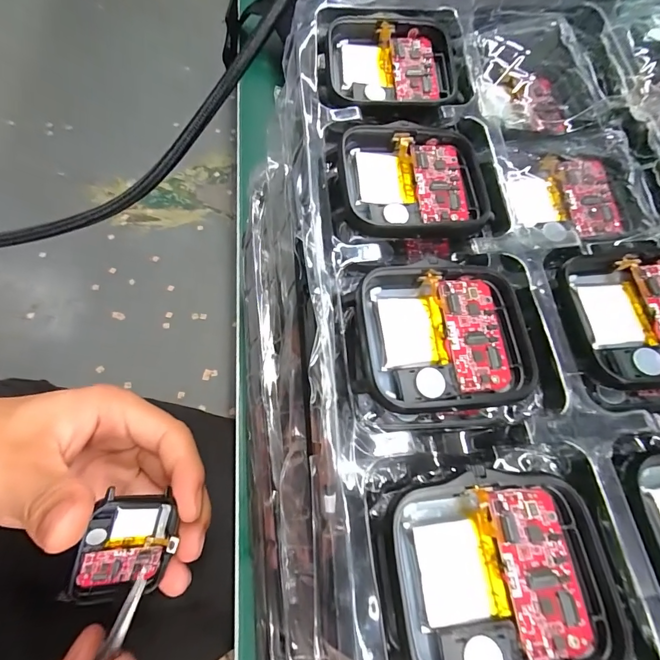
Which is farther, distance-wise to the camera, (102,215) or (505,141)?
(102,215)

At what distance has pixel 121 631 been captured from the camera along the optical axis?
0.512ft

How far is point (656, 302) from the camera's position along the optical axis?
4.03 inches

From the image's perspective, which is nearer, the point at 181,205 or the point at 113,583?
the point at 113,583

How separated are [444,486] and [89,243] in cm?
120.3

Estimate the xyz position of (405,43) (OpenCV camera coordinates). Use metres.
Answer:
(0.027, -0.103, 0.134)

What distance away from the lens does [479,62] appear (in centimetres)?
14.0

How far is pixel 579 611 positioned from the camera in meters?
0.076

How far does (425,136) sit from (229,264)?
0.938 meters

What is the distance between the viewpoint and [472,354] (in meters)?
0.097

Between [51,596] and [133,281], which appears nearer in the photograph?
[51,596]

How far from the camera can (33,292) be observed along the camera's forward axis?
970 mm

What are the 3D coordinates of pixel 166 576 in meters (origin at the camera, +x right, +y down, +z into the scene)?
(-0.074, 0.110, 0.171)

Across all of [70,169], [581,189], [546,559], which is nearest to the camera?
[546,559]

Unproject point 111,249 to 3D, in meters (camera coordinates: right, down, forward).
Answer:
(-0.597, -0.221, 1.027)

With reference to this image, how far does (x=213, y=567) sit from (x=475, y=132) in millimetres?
282

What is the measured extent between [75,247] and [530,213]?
3.908ft

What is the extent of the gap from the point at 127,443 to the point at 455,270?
0.182 metres

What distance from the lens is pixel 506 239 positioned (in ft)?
0.347

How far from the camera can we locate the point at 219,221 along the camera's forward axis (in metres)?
1.064

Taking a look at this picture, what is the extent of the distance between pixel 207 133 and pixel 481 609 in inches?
53.38

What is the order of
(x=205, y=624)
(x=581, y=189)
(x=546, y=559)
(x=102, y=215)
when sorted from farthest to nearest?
(x=205, y=624) > (x=102, y=215) > (x=581, y=189) > (x=546, y=559)

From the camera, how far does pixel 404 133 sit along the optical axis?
0.389ft
